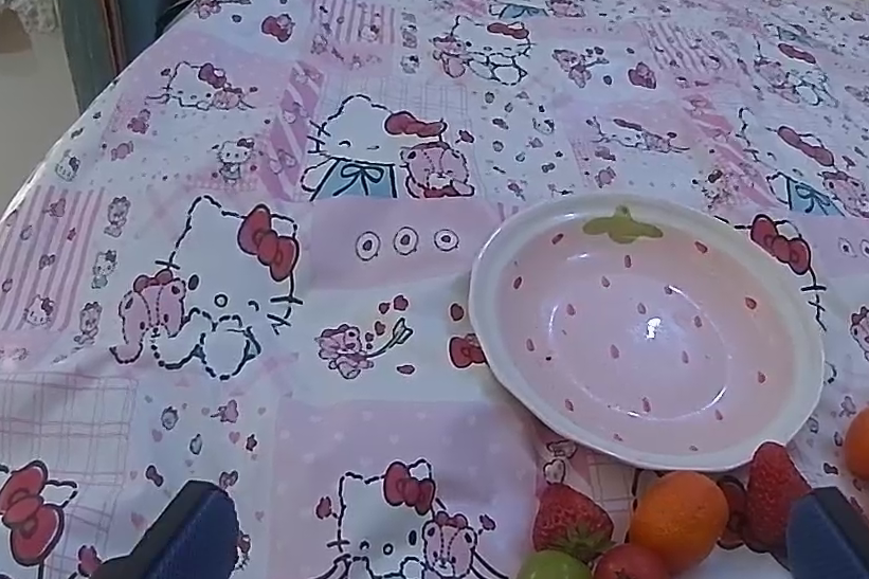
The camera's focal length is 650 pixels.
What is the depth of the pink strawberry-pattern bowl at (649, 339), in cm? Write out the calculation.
True size ≈ 19.9 cm
Edges: (475, 266), (820, 398)
Size in pixels = √((820 - 475)² + (398 - 266)²) = 369 px
Distance from the camera = focal length · true size / size in pixels = 650 · 19.9 / 369 = 35.1 cm
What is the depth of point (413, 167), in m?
0.401
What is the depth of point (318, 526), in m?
0.241
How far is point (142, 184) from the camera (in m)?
0.345
